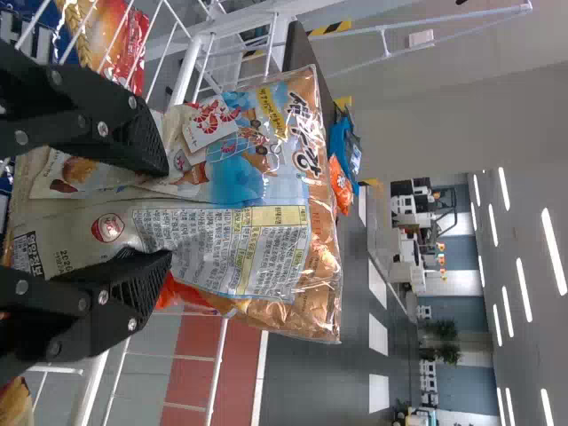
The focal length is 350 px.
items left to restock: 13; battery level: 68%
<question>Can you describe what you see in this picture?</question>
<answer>In this sideways view, a black gripper holds a snack package beside a white wire rack, with a large indoor room with ceiling lights and office furniture in the background.</answer>
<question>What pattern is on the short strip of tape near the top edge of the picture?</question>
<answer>Black and yellow stripes</answer>
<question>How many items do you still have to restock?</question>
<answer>I still have 13 items to restock.</answer>
<question>How far back from the lens is the bag seen at (256, 186)?</question>
<answer>about 0.16 m</answer>
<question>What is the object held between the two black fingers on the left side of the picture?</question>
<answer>It is a plastic snack package with printed labels.</answer>
